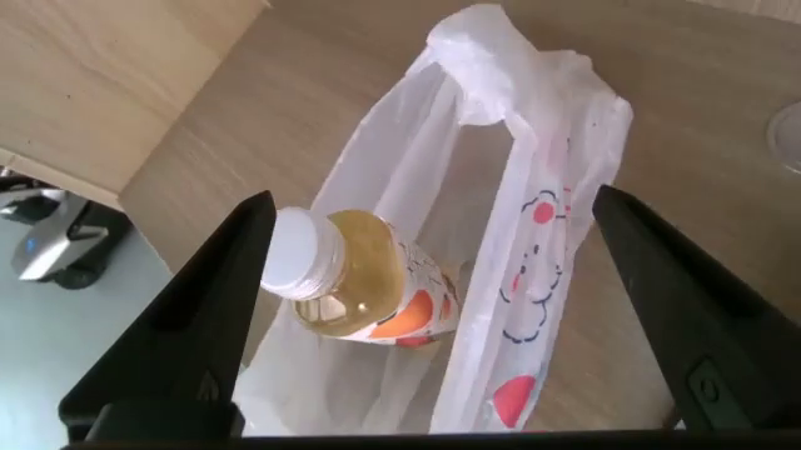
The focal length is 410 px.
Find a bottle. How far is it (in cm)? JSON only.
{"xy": [371, 293], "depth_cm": 20.0}
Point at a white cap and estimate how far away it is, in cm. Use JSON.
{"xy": [304, 264], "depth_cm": 17.4}
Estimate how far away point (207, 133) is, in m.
0.49
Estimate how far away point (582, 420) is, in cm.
24.7
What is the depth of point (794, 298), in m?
0.23
